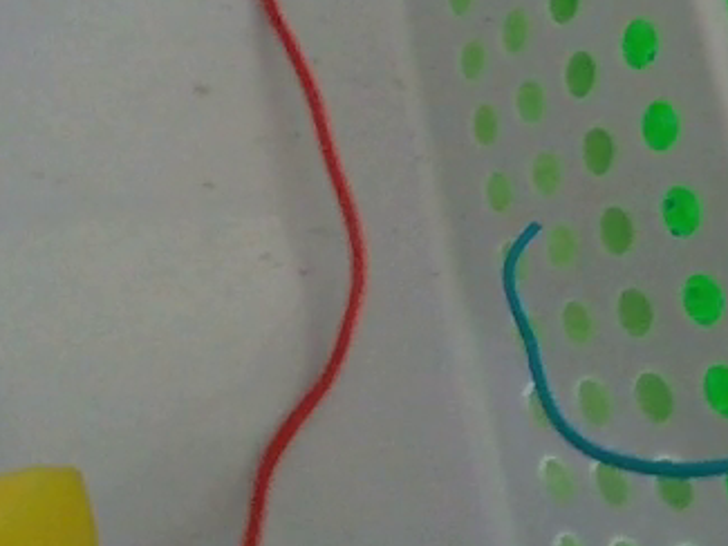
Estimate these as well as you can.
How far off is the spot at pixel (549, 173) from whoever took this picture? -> The spot at pixel (549, 173) sits about 16.5 centimetres away.
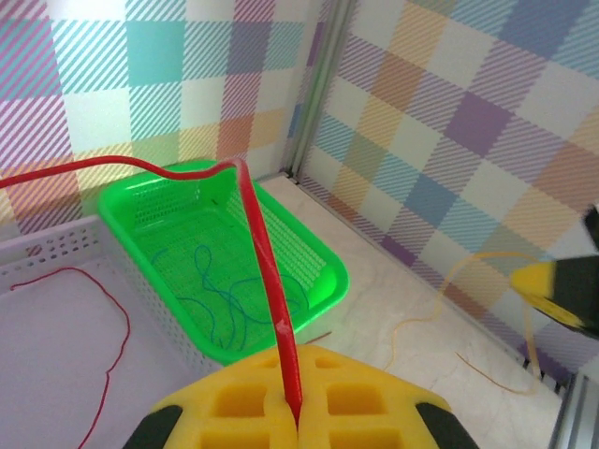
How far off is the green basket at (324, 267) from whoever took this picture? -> The green basket at (324, 267) sits about 59.9 centimetres away.
